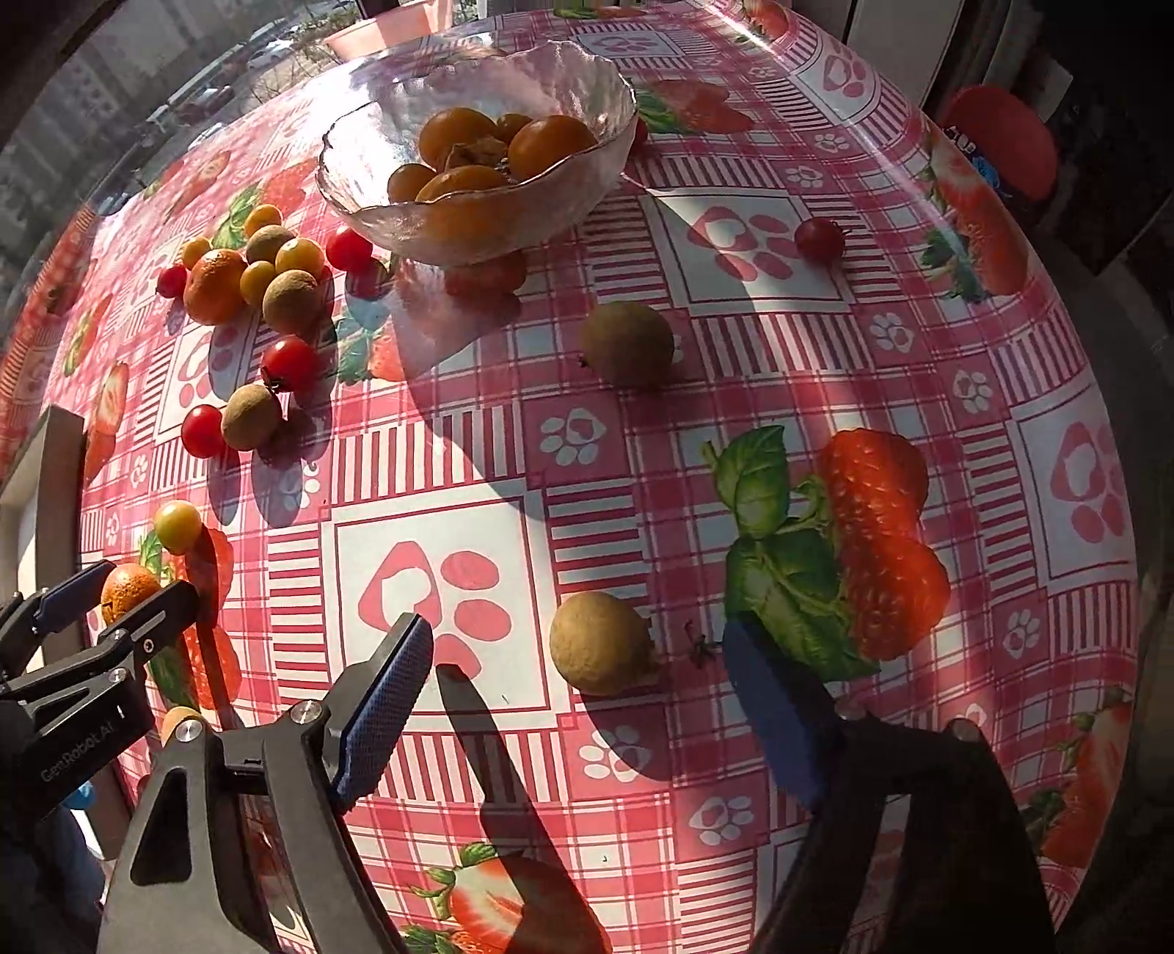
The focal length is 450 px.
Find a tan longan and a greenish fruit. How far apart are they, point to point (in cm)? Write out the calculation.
Tan longan: pixel (602, 644), depth: about 10.1 cm
Greenish fruit: pixel (628, 343), depth: about 11.8 cm
Offset across the image: about 7.7 cm
Depth offset = 11.8 - 10.1 = 1.7 cm
Total distance = sqrt(offset across the image^2 + depth offset^2) = sqrt(7.7^2 + 1.7^2) = 7.9 cm
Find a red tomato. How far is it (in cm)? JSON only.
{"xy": [819, 239], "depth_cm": 13.1}
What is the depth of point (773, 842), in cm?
10.1
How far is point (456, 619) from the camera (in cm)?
12.5
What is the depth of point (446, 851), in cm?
10.9
